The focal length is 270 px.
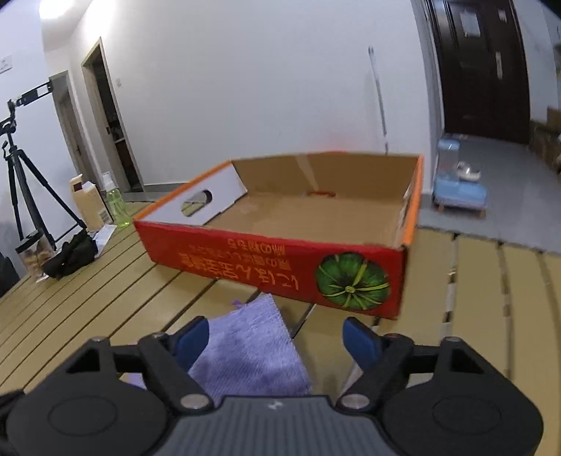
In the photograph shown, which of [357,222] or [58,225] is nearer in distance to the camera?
[357,222]

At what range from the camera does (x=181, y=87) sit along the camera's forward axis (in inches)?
72.95

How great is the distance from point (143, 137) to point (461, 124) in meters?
3.709

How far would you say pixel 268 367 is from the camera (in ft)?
0.501

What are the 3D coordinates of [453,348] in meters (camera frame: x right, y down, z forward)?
(0.060, 0.039, 0.073)

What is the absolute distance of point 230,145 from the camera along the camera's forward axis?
6.214 feet

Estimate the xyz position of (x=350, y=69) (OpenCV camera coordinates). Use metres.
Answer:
(0.350, -0.816, 1.190)

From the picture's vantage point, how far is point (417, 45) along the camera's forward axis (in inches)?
37.03

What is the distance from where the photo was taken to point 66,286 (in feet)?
1.175

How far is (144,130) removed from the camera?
2435mm

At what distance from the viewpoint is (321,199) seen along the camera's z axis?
417 millimetres

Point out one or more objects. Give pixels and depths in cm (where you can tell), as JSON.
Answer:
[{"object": "red box", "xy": [276, 263], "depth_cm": 22.2}, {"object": "carton", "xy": [88, 204], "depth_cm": 54.1}, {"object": "pouch", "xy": [250, 344], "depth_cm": 16.4}, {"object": "green bottle", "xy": [116, 202], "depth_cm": 52.5}, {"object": "black bag", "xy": [71, 254], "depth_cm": 40.8}, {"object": "tripod", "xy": [18, 175]}]

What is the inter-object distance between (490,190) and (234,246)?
1.857 m

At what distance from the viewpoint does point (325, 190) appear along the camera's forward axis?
423 millimetres

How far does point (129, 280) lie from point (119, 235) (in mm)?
210

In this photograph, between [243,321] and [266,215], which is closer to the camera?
[243,321]

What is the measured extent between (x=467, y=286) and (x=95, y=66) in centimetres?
428.2

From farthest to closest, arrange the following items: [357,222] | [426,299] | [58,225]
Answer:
[58,225] → [357,222] → [426,299]
